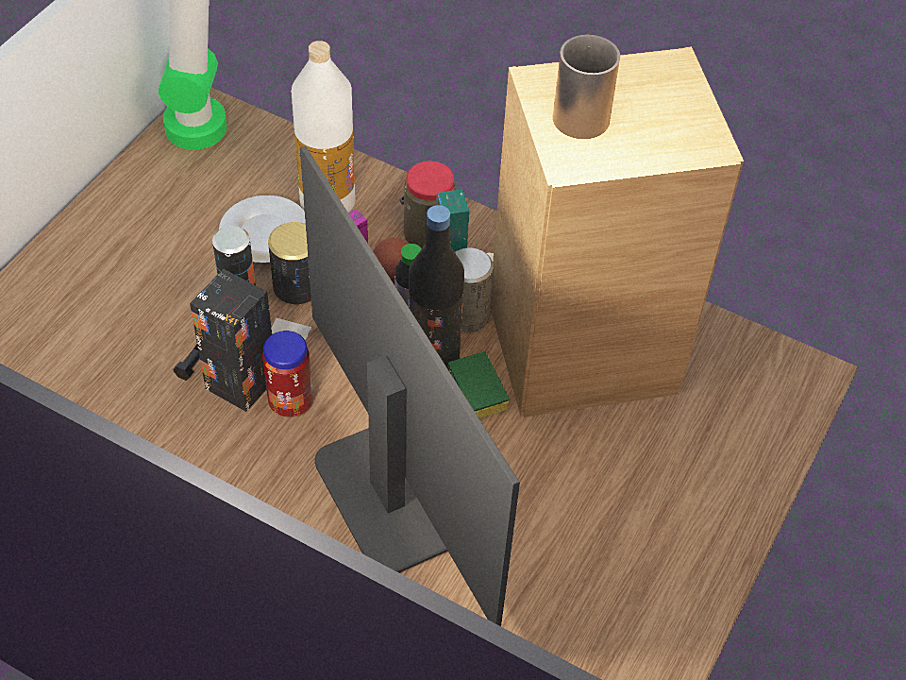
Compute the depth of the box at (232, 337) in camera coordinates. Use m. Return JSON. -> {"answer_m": 1.85}
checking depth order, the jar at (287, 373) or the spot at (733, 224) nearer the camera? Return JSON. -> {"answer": "jar at (287, 373)"}
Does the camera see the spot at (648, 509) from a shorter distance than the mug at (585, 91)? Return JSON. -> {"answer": false}
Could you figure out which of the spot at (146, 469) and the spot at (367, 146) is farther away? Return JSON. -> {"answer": "spot at (367, 146)"}
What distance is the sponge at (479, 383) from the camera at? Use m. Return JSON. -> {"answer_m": 1.99}
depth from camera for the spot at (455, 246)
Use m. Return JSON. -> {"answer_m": 2.03}
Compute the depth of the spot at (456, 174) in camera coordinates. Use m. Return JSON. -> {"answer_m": 3.19}
